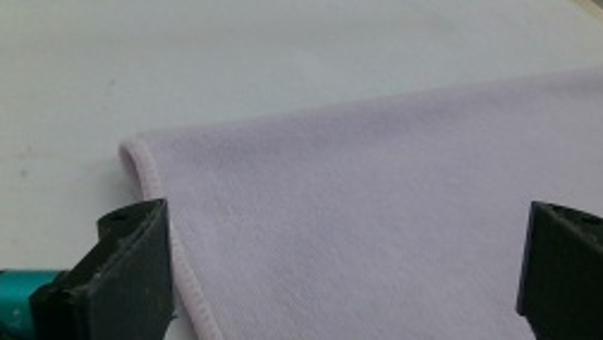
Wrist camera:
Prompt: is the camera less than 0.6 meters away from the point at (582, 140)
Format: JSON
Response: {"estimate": true}

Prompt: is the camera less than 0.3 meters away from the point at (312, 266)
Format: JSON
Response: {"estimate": true}

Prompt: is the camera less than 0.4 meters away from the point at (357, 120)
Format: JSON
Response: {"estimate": true}

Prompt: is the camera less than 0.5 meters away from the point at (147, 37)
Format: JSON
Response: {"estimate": true}

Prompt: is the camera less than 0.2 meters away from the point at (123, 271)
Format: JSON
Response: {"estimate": true}

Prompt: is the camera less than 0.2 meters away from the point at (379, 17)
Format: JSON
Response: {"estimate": false}

